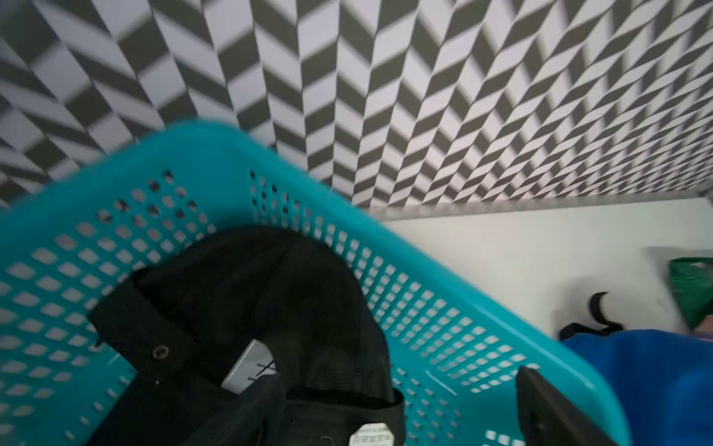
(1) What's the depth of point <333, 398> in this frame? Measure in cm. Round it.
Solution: Its depth is about 17 cm.
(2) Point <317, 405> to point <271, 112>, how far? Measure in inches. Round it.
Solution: I'd say 8 in.
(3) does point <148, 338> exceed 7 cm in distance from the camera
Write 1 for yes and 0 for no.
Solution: 1
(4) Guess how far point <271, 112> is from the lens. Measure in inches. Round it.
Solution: Approximately 8 in.
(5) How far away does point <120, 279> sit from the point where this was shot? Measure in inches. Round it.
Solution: It's 7 in away.
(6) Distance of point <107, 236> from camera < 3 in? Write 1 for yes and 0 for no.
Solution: 0
